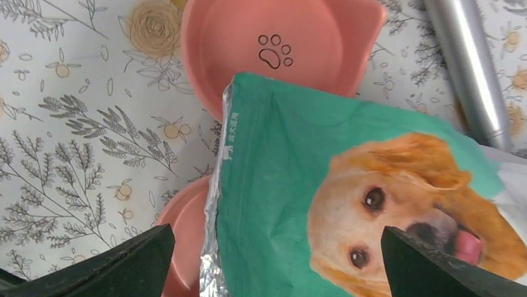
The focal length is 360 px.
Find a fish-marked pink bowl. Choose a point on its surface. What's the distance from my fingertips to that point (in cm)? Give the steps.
Where the fingertips would meet: pixel (275, 234), depth: about 14.9 cm
Fish-marked pink bowl: pixel (292, 34), depth: about 26.2 cm
Forward = object depth - fingertip depth = 26.2 - 14.9 = 11.3 cm
Right of the fingertips: about 1.1 cm
Down from the fingertips: about -13.3 cm
Distance = sqrt(forward^2 + right^2 + down^2) = sqrt(11.3^2 + 1.1^2 + (-13.3)^2) = 17.5 cm
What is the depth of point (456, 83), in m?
0.306
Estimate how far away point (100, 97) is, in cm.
27.2
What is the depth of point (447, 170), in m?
0.195
